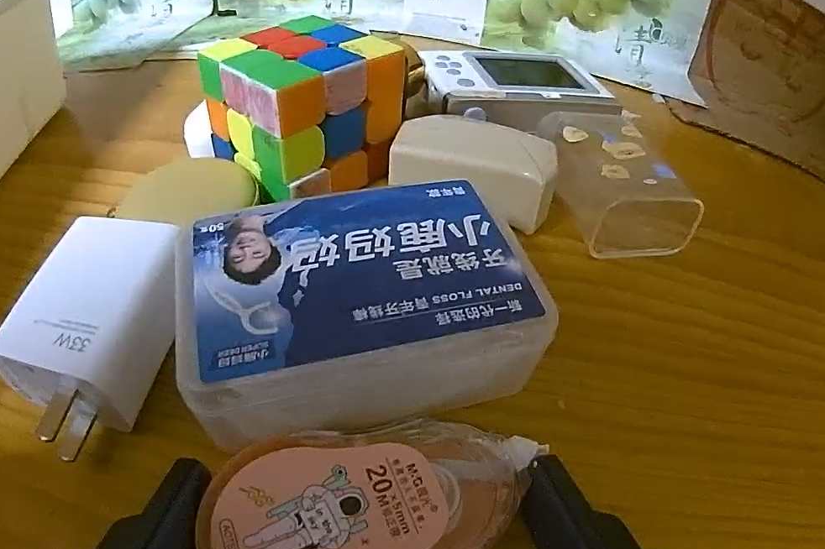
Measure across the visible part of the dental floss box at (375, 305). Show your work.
True span ≈ 8.9 cm
Opposite edges: (175, 340), (539, 277)
Span in the image = √((539 − 175)² + (340 − 277)²) = 369 px
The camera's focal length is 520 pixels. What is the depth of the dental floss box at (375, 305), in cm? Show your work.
Depth = focal length × true span ÷ span in the image = 520 × 8.9 ÷ 369 = 12.5 cm
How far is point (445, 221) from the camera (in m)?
0.14
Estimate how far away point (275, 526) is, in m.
0.09
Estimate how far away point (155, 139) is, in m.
0.23
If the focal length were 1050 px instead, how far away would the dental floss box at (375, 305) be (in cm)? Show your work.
Depth = focal length × true span ÷ span in the image = 1050 × 8.9 ÷ 369 = 25.3 cm
